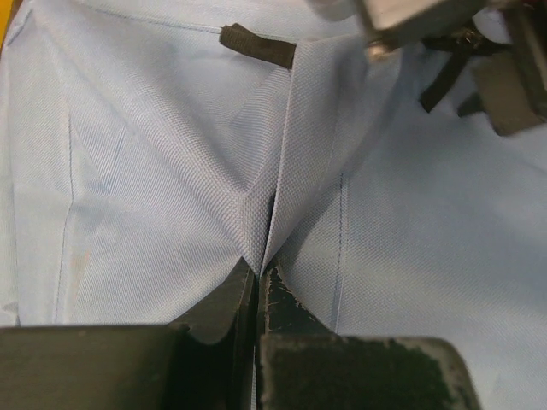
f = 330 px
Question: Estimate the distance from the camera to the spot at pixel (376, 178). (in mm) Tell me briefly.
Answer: Around 178 mm.

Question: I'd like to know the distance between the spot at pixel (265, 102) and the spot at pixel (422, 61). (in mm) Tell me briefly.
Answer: I get 96 mm.

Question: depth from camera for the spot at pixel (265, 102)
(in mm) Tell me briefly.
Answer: About 169 mm from the camera.

